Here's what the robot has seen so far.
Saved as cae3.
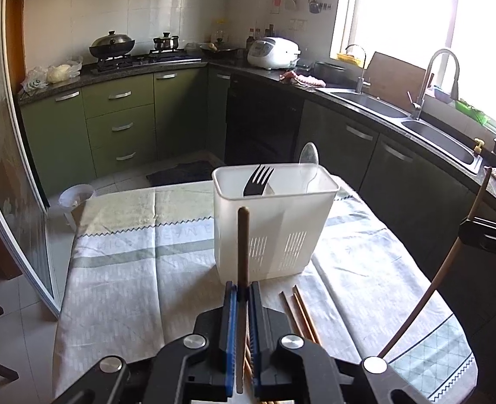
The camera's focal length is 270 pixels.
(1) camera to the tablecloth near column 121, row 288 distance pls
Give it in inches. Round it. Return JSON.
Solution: {"answer_in": 13}
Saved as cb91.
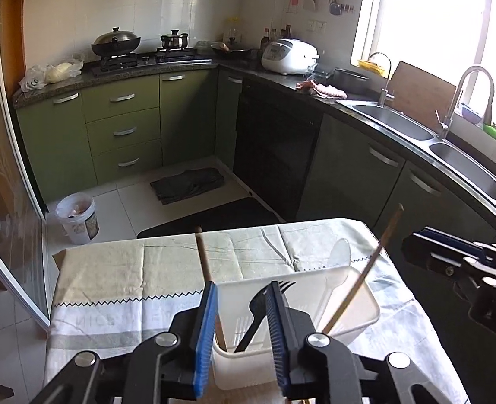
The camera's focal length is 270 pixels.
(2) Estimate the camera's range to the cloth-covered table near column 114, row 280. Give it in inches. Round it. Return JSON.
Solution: {"answer_in": 14}
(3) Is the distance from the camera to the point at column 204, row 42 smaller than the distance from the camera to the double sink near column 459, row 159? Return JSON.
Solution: {"answer": false}
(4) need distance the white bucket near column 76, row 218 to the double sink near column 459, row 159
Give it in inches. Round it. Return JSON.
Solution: {"answer_in": 73}
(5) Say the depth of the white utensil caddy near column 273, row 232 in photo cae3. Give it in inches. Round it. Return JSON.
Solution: {"answer_in": 12}
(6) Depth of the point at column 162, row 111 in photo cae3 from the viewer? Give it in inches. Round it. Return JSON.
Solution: {"answer_in": 66}
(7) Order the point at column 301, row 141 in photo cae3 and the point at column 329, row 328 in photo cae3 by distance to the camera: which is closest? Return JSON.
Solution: {"answer": "point at column 329, row 328 in photo cae3"}
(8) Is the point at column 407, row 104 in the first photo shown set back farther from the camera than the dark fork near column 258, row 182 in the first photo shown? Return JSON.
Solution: {"answer": true}
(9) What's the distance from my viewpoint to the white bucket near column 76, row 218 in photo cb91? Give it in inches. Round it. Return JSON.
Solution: {"answer_in": 46}
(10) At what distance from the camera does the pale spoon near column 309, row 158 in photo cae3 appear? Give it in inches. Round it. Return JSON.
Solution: {"answer_in": 14}
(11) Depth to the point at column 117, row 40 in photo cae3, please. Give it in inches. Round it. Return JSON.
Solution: {"answer_in": 52}
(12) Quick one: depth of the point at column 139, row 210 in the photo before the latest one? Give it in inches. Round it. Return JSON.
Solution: {"answer_in": 19}
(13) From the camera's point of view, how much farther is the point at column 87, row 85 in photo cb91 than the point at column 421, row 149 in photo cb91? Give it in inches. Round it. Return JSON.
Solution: {"answer_in": 15}
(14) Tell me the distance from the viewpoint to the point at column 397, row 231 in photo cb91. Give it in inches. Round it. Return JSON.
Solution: {"answer_in": 34}
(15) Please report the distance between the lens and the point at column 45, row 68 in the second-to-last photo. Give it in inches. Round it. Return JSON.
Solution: {"answer_in": 46}
